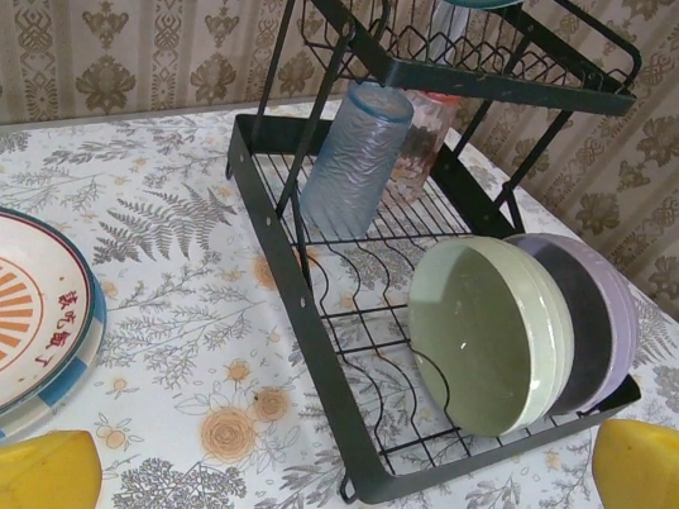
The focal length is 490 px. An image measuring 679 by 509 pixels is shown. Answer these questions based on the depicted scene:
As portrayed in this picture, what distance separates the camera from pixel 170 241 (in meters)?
0.47

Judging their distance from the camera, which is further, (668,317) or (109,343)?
(668,317)

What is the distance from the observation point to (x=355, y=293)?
47.8cm

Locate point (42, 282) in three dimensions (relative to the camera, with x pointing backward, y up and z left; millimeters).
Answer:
(-378, -22, 232)

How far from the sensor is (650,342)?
2.019 ft

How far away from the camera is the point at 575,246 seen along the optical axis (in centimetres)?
38.9

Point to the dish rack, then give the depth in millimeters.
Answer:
[291, 296], 419 millimeters

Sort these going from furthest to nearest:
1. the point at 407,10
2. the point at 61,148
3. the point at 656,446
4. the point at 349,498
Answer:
the point at 407,10, the point at 61,148, the point at 349,498, the point at 656,446

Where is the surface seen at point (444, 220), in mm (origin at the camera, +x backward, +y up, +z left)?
(-647, 43, -137)

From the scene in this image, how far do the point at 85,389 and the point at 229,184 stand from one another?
28.2cm

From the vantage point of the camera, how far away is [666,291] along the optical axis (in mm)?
725

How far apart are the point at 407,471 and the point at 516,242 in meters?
0.21

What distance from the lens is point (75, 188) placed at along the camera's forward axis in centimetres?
48.1

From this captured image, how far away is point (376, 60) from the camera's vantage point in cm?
31.0

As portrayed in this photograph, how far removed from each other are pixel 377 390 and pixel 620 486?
13.75 inches

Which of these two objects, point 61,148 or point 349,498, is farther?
point 61,148

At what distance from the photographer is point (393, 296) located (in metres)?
0.52

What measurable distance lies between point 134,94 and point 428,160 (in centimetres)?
36.9
